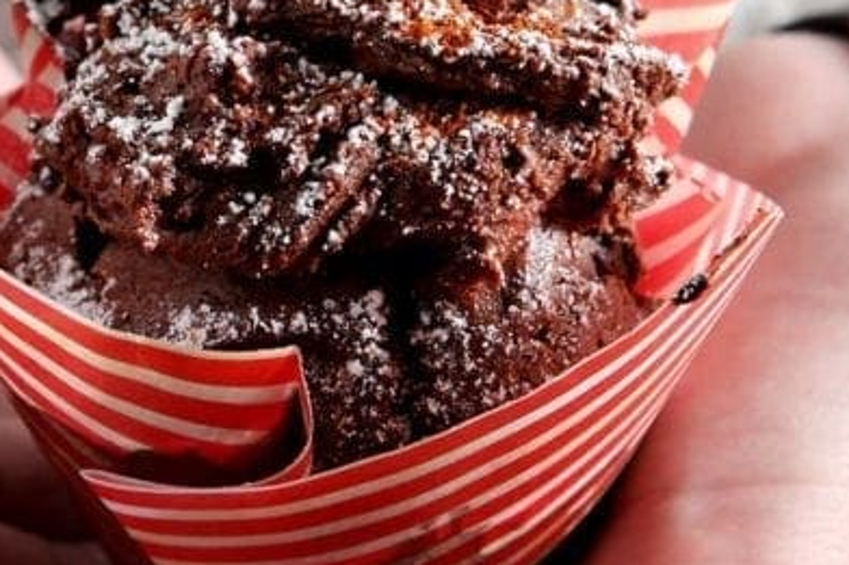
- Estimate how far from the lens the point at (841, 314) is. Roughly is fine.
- Roughly 37 cm.
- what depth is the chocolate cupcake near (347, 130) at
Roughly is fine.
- Roughly 31 cm.
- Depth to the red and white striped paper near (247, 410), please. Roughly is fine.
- Roughly 30 cm.
